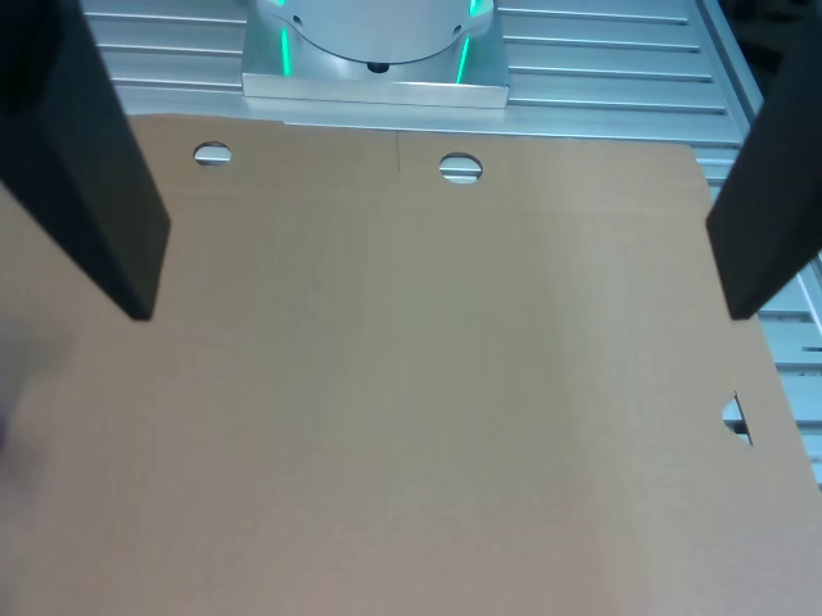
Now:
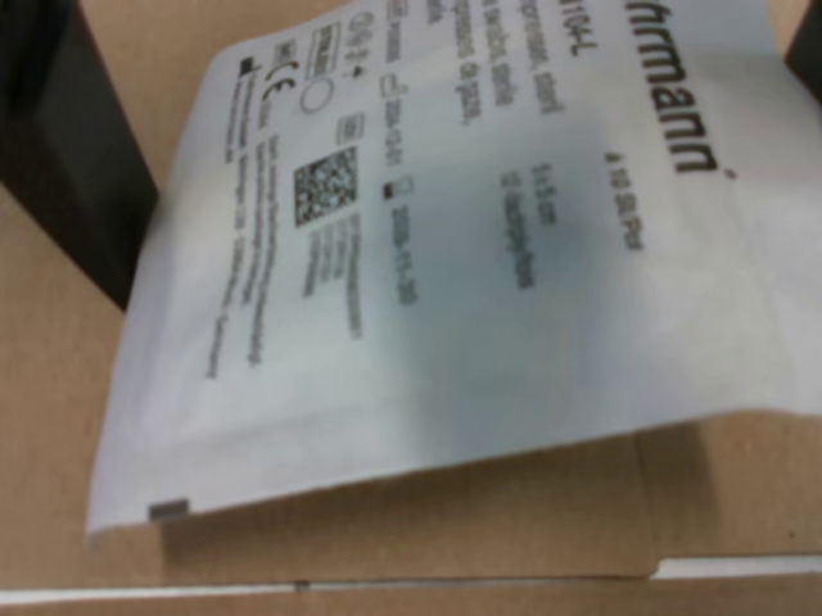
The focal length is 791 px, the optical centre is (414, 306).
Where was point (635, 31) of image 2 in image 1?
out of view
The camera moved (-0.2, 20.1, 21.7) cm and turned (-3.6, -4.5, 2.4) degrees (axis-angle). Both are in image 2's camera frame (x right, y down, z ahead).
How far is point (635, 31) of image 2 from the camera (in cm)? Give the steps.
Match in image 1: out of view, so can't triangulate
Depth by eye ≈ 8.6 cm
